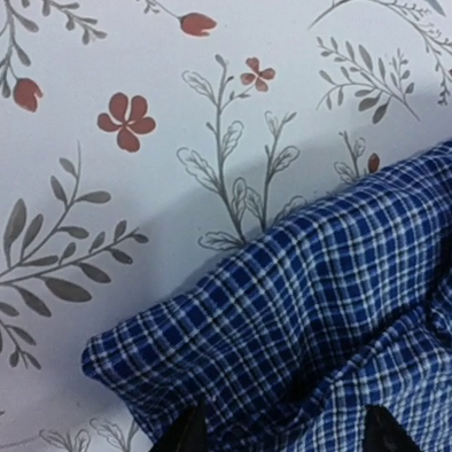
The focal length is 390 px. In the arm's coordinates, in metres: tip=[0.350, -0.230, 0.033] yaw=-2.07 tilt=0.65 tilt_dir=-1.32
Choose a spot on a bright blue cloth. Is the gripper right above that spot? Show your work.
Bright blue cloth: pixel (403, 294)
Going straight down, the gripper lands at: (272, 412)
Gap right in the picture ≈ 0.047 m
Gap up in the picture ≈ 0.029 m
Picture right, in the arm's axes = (cos(yaw), sin(yaw)) = (cos(-2.07), sin(-2.07)) = (-0.479, -0.878)
Picture up, in the arm's axes = (-sin(yaw), cos(yaw)) = (0.878, -0.479)
Move = gap right × picture right + gap up × picture up = 0.047 × (-0.479, -0.878) + 0.029 × (0.878, -0.479) = (0.003, -0.055) m
New position = tip + move = (0.350, -0.230) + (0.003, -0.055) = (0.353, -0.285) m
Distance to move = √(0.003² + (-0.055)²) = 0.055 m
Lined up (within 0.02 m)? 0.055 ≥ 0.02, so no
